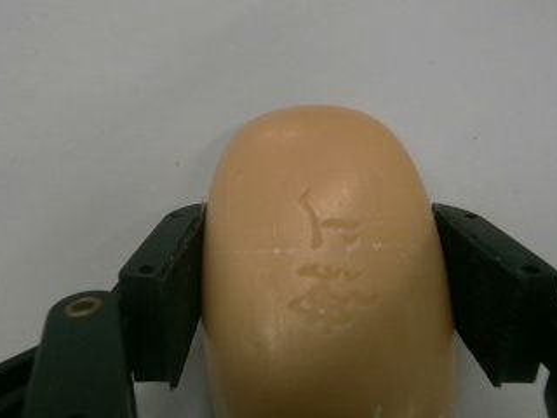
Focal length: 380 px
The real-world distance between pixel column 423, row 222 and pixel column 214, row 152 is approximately 7 cm.
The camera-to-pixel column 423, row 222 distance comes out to 8 cm.
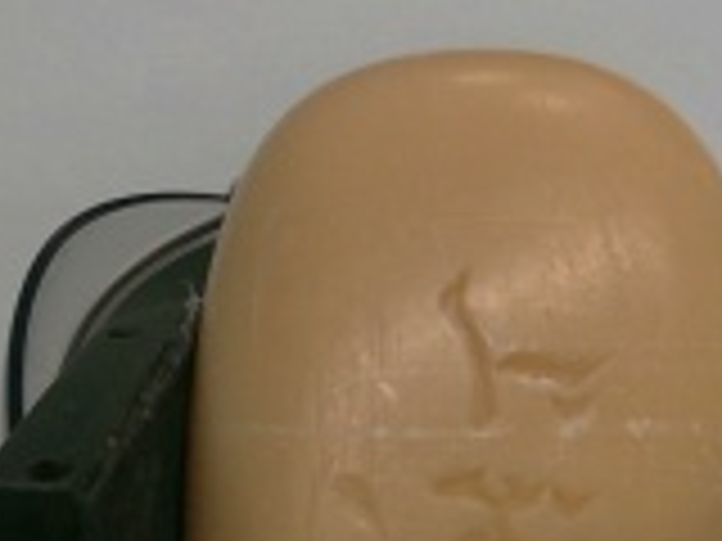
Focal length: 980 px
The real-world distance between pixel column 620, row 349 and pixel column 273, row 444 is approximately 3 cm.
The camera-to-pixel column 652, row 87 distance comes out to 24 cm.
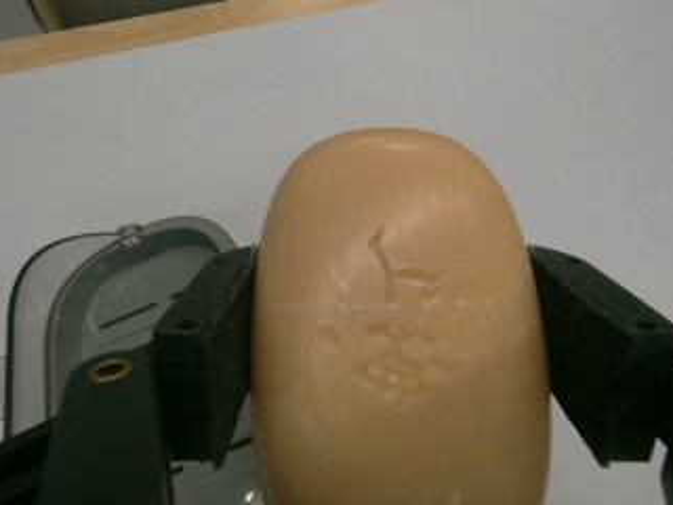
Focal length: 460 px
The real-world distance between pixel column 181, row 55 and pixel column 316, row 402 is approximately 33 cm.
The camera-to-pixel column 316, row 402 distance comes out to 7 cm.
